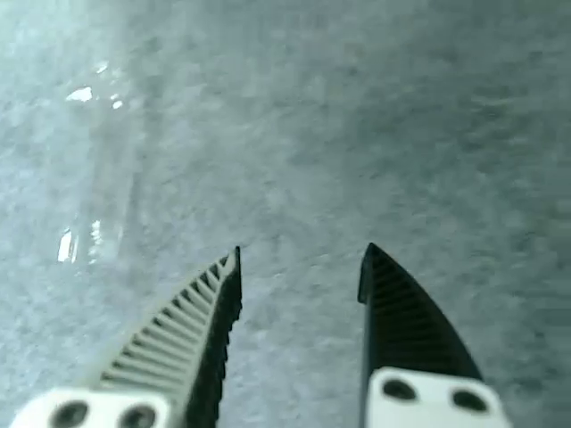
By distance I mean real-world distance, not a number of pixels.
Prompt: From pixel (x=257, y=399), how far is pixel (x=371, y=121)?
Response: 20.6 cm

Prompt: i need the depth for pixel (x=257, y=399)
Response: 28.7 cm

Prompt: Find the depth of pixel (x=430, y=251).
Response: 25.4 cm

